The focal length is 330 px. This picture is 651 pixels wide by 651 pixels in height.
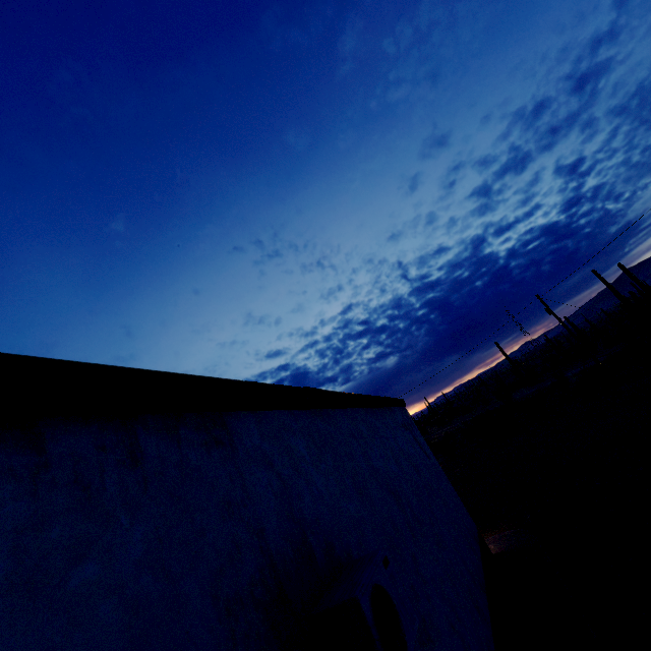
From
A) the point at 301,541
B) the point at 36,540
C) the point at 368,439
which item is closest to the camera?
the point at 36,540

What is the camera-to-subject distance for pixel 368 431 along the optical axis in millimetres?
5793

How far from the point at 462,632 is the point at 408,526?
129 centimetres

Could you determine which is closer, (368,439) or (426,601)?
(426,601)

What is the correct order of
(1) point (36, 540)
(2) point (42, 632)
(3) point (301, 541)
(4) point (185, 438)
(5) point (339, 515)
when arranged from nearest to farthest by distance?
(2) point (42, 632)
(1) point (36, 540)
(4) point (185, 438)
(3) point (301, 541)
(5) point (339, 515)

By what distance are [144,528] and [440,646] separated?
3.75 m

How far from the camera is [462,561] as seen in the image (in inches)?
242

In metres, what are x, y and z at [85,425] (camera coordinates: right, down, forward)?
(-1.19, 0.50, 1.62)

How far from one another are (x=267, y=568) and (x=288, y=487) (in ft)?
2.34

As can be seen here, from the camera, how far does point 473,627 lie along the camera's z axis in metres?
4.66

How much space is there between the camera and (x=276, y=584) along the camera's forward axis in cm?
206

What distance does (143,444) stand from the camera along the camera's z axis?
6.01 ft

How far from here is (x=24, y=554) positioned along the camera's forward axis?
3.84 ft

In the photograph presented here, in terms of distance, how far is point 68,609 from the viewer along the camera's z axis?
118 cm

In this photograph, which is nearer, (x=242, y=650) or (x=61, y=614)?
(x=61, y=614)

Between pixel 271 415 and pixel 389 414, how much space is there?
18.5 feet

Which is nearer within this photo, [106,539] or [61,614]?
[61,614]

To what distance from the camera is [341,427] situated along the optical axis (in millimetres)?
4711

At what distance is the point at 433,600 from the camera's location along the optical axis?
13.1 ft

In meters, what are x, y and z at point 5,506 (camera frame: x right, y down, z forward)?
(-1.18, 0.67, 1.20)

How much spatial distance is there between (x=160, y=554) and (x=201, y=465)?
0.57 metres

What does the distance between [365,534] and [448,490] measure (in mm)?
6901

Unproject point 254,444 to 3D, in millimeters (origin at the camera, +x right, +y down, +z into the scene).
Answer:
(-590, 989, 2717)
